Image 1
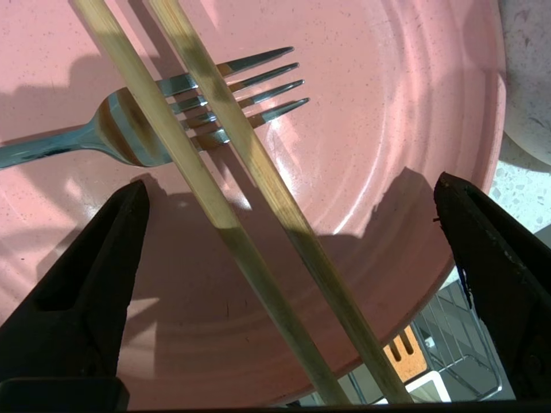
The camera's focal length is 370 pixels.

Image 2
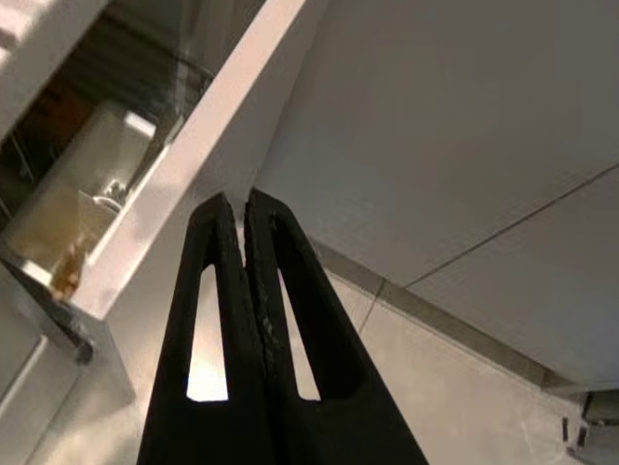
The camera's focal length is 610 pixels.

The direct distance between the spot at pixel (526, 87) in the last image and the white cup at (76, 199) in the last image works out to 420 millimetres.
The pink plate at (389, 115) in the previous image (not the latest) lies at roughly 141 millimetres from the camera.
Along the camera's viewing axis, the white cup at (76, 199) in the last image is 532 millimetres out.
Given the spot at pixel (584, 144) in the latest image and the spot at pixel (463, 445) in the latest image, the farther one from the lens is the spot at pixel (463, 445) in the latest image.
